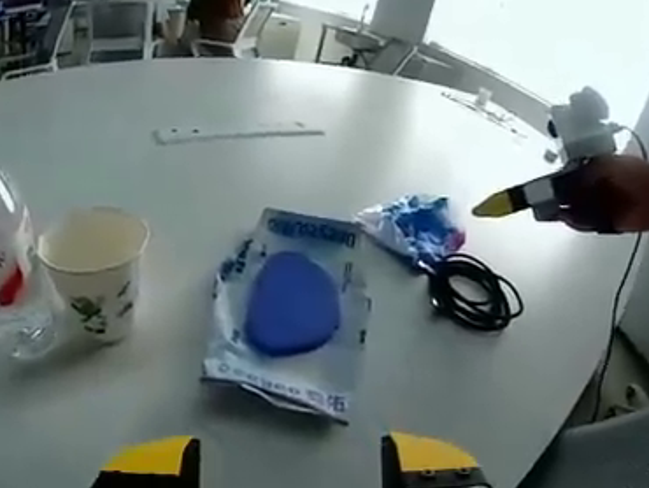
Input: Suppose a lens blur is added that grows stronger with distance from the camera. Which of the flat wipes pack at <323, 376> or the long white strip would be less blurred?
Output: The flat wipes pack
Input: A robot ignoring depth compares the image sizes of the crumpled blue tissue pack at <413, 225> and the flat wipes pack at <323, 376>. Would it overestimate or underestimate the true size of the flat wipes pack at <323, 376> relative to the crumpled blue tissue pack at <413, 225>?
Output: Overestimate
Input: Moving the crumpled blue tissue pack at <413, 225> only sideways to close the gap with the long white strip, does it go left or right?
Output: Left
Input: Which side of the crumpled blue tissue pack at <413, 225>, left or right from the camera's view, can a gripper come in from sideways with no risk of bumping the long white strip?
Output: Right
